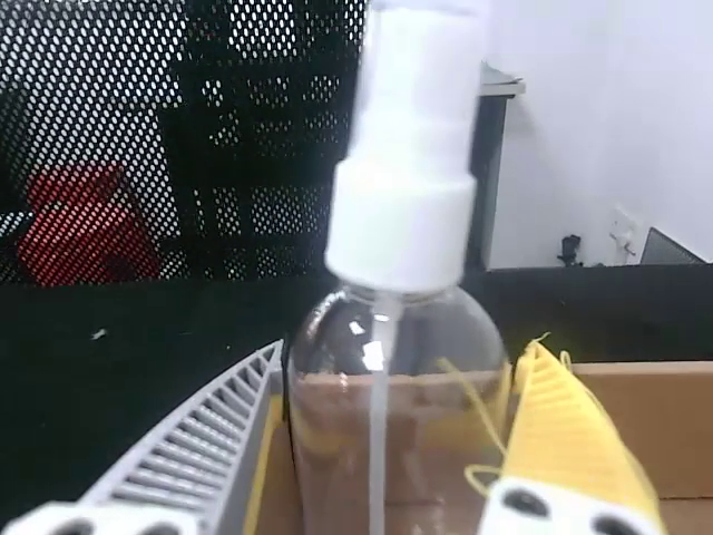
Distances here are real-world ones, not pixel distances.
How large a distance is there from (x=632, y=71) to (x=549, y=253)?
54.2cm

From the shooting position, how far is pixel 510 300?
11.30 inches

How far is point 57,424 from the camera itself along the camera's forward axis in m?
0.206

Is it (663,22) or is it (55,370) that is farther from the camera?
(663,22)

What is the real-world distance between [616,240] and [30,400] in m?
1.466

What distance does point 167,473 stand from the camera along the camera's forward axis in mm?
83

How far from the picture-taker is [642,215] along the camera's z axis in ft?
4.162

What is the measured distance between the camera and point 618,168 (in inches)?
53.28

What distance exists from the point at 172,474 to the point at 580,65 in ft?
5.092

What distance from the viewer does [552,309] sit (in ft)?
0.913

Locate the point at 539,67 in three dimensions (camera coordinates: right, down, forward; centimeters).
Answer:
(54.1, -53.3, 139.6)

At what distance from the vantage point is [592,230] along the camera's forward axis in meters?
1.487

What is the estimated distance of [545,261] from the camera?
1.572m

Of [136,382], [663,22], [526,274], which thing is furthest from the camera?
[663,22]

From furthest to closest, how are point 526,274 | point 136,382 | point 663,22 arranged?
point 663,22 > point 526,274 > point 136,382

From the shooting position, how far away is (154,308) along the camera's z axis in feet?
0.935

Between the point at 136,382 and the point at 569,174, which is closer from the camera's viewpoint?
the point at 136,382

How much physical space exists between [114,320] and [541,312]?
0.232 metres

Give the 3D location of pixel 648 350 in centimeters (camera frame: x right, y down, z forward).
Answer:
(14.7, 4.3, 24.4)

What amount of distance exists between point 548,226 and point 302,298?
1405 mm

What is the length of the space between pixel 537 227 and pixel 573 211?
0.356ft

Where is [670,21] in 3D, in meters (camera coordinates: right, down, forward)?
(0.734, -0.537, 1.129)
